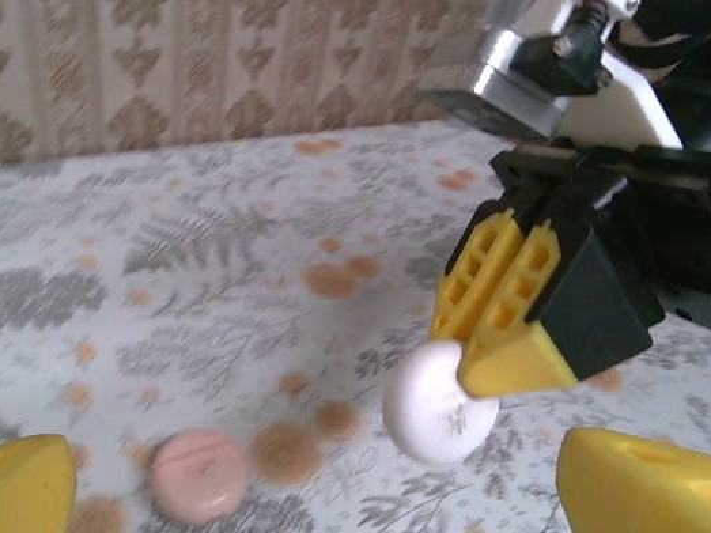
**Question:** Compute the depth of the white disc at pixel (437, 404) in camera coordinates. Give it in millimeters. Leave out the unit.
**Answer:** 194

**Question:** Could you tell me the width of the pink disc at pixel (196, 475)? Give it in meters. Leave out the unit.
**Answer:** 0.050

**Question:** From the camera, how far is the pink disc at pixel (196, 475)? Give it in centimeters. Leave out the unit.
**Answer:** 26.1

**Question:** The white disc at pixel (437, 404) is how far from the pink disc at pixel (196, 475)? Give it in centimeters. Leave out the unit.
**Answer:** 13.4

